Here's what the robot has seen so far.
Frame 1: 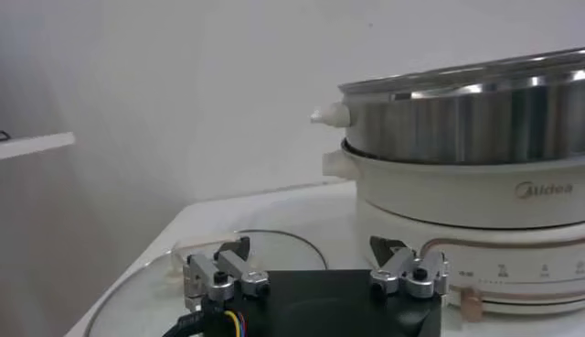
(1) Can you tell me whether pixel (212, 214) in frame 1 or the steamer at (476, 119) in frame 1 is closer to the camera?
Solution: The steamer at (476, 119) in frame 1
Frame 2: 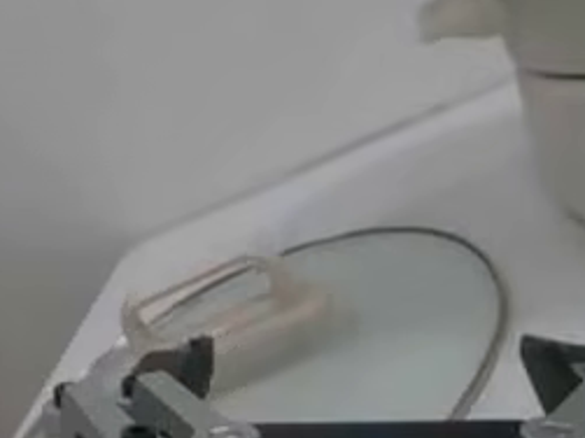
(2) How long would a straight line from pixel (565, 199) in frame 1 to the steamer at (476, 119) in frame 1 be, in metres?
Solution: 0.090 meters
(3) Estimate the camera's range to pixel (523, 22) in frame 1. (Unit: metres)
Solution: 0.594 meters
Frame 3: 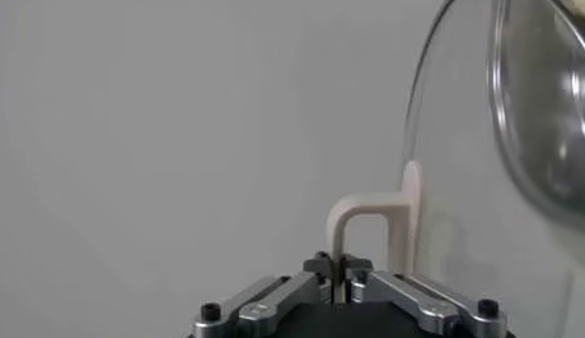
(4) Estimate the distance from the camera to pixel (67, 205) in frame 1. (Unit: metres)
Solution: 0.764 meters
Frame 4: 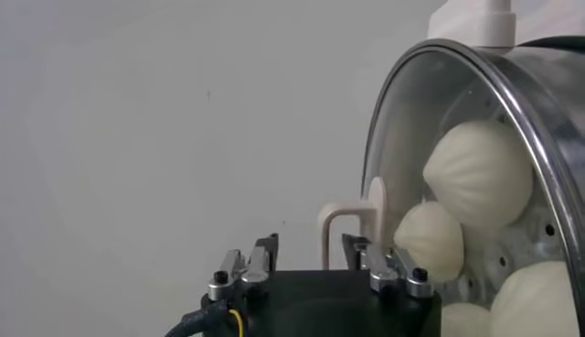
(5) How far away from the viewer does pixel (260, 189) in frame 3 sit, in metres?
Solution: 0.578 meters
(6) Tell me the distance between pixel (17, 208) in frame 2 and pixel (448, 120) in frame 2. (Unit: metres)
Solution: 0.436 meters
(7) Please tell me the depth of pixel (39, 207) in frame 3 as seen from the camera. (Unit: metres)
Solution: 0.571 meters
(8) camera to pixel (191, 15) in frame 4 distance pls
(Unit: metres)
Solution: 0.514 meters
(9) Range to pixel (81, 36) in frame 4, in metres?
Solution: 0.518 meters
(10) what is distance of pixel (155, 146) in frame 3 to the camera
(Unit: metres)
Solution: 0.552 meters
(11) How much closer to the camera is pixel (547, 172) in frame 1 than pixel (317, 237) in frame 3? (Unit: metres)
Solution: 0.373 meters
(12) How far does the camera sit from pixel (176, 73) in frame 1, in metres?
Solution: 0.662 meters
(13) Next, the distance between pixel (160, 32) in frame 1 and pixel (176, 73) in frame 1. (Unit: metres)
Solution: 0.087 meters
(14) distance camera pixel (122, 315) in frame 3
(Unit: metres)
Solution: 0.620 meters
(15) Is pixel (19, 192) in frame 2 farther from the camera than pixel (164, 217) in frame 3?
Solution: Yes
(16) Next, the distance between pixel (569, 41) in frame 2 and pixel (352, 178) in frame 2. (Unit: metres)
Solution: 0.354 meters
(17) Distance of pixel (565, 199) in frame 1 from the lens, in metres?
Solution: 0.224 meters
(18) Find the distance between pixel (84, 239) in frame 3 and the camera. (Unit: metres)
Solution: 0.585 meters
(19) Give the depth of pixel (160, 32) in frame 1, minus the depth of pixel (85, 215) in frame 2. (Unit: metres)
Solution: -0.148 meters
